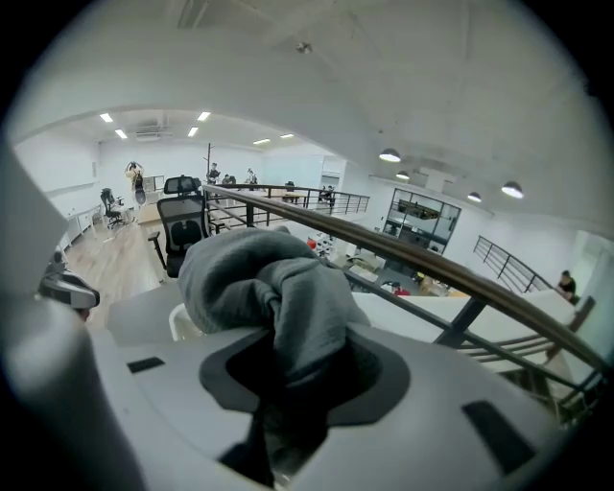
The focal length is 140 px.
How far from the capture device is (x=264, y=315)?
9.8 centimetres

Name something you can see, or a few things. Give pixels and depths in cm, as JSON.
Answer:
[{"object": "grey garment", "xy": [264, 277], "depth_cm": 10.8}]

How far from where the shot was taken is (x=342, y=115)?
105.63 inches

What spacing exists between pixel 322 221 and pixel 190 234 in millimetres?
1501

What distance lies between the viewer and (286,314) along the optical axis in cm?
8.8

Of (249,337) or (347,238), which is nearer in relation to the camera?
(249,337)

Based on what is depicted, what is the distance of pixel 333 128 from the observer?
2.881m

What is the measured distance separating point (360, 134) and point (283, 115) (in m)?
2.518

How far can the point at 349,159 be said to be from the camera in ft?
13.582

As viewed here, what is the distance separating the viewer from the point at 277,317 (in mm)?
92

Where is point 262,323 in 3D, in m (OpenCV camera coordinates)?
(-0.034, 0.055, 0.098)

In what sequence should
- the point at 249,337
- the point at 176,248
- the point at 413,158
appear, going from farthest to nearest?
the point at 413,158 > the point at 176,248 > the point at 249,337

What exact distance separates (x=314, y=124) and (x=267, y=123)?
1.081 metres

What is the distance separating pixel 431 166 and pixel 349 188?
3.091m

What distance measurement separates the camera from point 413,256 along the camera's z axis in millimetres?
436

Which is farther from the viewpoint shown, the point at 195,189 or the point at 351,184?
the point at 351,184

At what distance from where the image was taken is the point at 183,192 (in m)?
1.216

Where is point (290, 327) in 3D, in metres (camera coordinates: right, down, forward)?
(-0.012, 0.052, 0.088)
